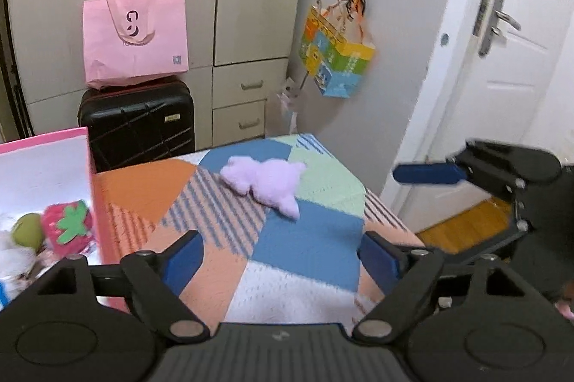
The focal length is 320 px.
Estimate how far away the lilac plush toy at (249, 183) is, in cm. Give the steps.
Real size ≈ 9.5 cm
Opposite edges: (223, 180), (295, 190)
Apparent size = sqrt((295 - 223)^2 + (190 - 180)^2) = 73 px
Depth = focal length * real size / apparent size = 320 * 9.5 / 73 = 41.6 cm
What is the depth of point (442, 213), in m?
1.29
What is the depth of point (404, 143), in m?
0.90
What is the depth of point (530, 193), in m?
0.16
